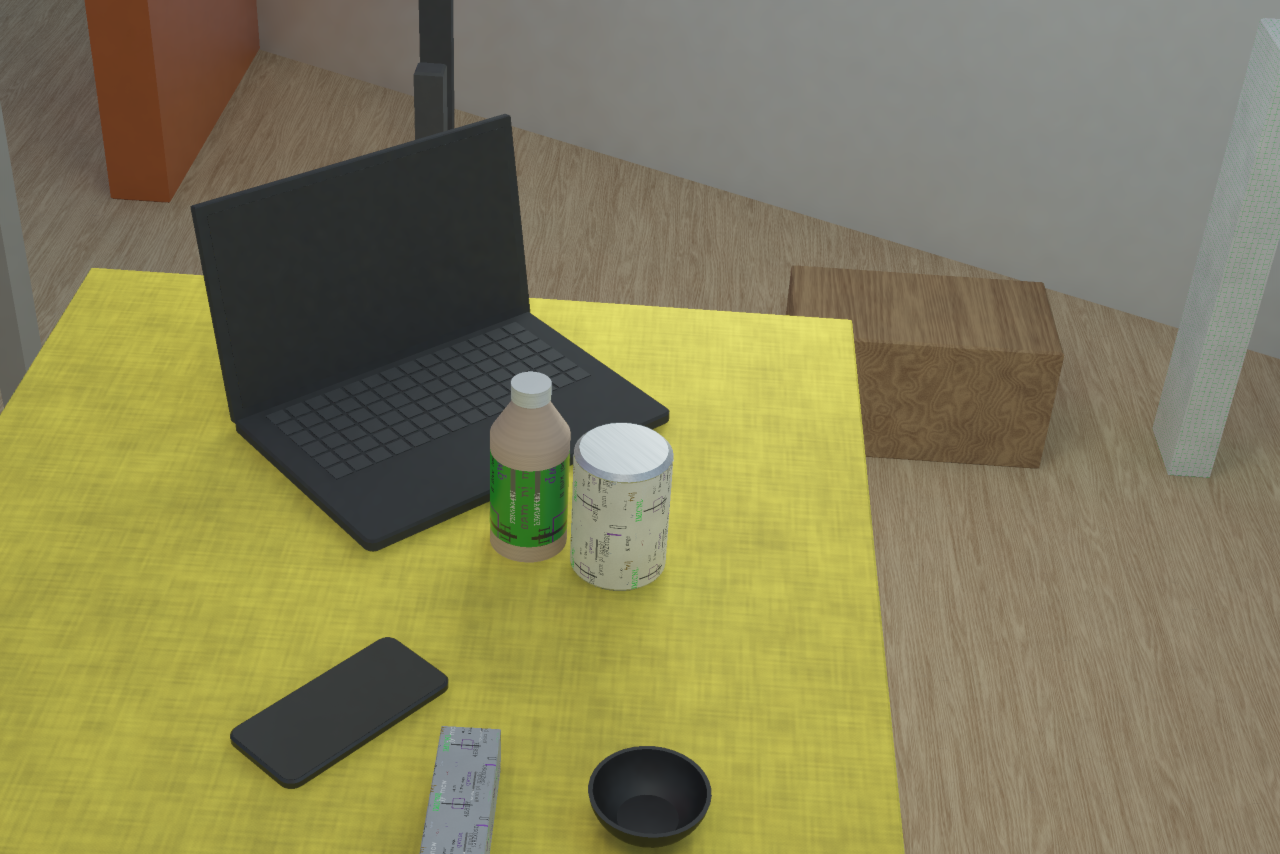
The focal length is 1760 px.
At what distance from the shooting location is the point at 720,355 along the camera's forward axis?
5.325 feet

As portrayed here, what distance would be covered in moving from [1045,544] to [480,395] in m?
1.60

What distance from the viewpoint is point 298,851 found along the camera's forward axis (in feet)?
3.65

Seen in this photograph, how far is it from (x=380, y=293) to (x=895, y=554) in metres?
1.50

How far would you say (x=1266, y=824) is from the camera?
239.8cm

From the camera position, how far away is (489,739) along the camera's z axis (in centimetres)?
114.8

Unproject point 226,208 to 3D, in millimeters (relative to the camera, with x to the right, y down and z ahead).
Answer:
(-331, -175, 1409)

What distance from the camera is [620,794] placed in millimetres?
1157

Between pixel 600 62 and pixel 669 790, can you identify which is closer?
pixel 669 790

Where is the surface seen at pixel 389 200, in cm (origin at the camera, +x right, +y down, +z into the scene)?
(-21.5, -19.4, 150.7)

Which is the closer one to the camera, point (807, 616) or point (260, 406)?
point (807, 616)

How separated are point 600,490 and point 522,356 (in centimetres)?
32.5

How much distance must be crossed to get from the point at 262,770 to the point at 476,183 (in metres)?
0.60

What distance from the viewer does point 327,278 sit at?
1.49 m

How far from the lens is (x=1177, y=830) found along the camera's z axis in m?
2.38

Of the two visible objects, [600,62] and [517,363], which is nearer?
[517,363]

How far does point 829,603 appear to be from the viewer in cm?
133.9
